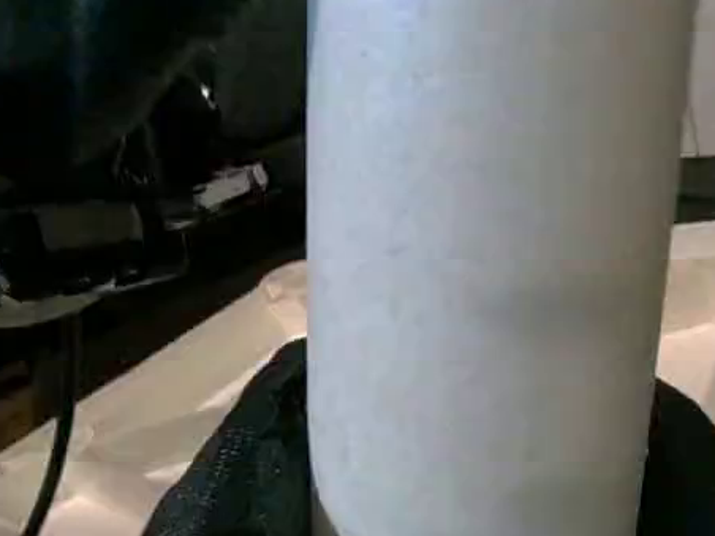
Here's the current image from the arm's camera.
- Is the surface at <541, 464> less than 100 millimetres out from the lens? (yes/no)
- Yes.
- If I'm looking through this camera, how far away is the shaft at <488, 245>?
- 2.3 inches.
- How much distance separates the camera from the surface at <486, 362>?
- 2.4 inches.
